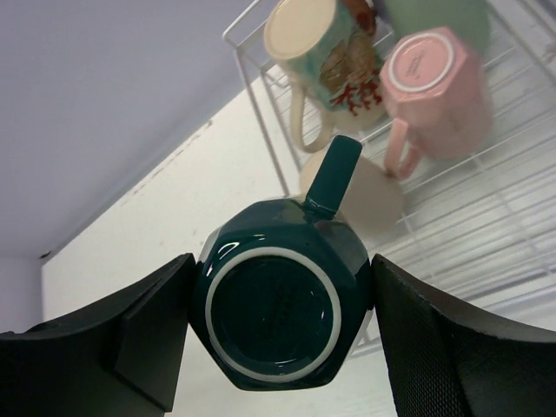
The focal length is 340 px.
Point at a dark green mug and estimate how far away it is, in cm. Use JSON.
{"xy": [281, 299], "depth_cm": 11.8}
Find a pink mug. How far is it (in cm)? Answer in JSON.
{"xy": [437, 100], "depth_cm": 25.0}
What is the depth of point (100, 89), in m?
0.536
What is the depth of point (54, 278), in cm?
84.6
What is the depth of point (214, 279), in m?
0.116
